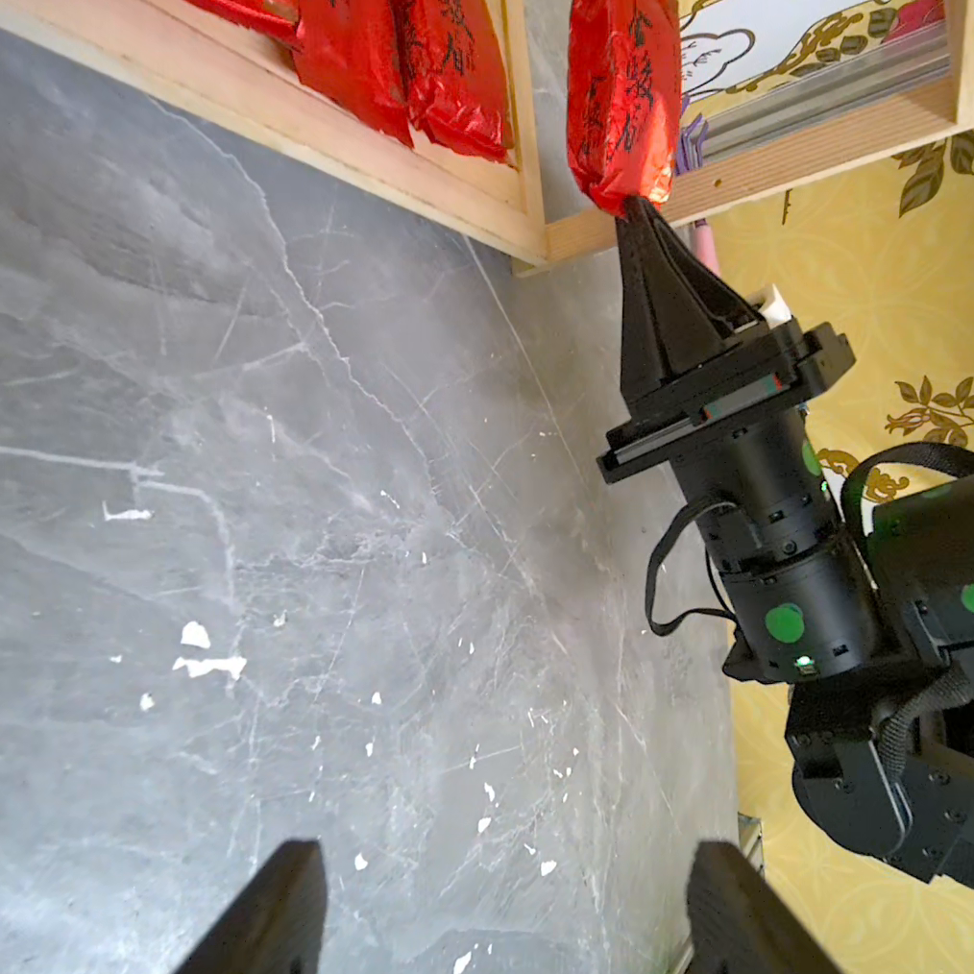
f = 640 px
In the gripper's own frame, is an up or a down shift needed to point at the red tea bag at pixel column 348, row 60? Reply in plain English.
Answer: In the gripper's own frame, pointing straight at the red tea bag at pixel column 348, row 60 requires the gripper to move up.
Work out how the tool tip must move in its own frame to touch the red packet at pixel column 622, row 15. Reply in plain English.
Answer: Using the gripper's own axes, the move from the fingertips to the red packet at pixel column 622, row 15 is 4.9 cm right, 13.7 cm up and 24.2 cm forward.
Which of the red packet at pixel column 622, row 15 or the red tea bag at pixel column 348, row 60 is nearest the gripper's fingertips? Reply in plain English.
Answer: In the comparison of the red packet at pixel column 622, row 15 and the red tea bag at pixel column 348, row 60, the gripper's nearest is the red tea bag.
